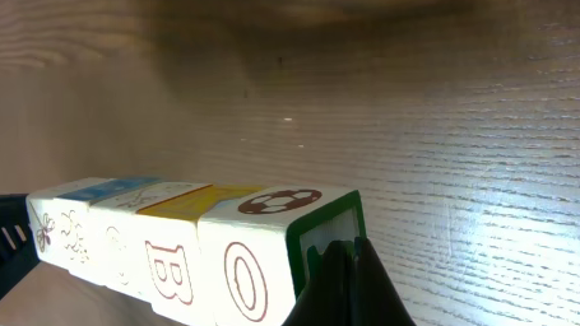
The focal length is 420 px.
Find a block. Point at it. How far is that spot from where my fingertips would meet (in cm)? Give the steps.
Where the fingertips would meet: at (338, 273), depth ≈ 9.5 cm
Block: at (180, 297), depth ≈ 11.3 cm
Ahead = object depth - fingertip depth = 11.3 - 9.5 = 1.8 cm
Right of the fingertips ≈ -4.3 cm
Down from the fingertips ≈ 1.3 cm
Total distance = sqrt(ahead^2 + right^2 + down^2) = sqrt(1.8^2 + (-4.3)^2 + 1.3^2) = 4.8 cm
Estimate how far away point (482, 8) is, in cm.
17.0
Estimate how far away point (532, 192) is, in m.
0.171
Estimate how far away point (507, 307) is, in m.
0.185
